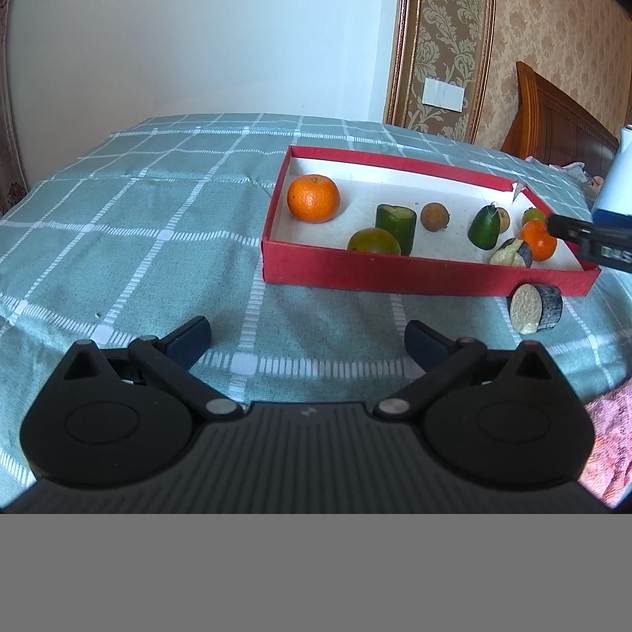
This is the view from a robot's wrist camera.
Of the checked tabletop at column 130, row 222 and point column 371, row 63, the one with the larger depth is point column 371, row 63.
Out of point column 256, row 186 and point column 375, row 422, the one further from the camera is point column 256, row 186.
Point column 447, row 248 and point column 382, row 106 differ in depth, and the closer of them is point column 447, row 248.
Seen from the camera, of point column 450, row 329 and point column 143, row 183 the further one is point column 143, row 183.
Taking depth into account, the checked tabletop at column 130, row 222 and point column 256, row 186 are 132 mm apart.
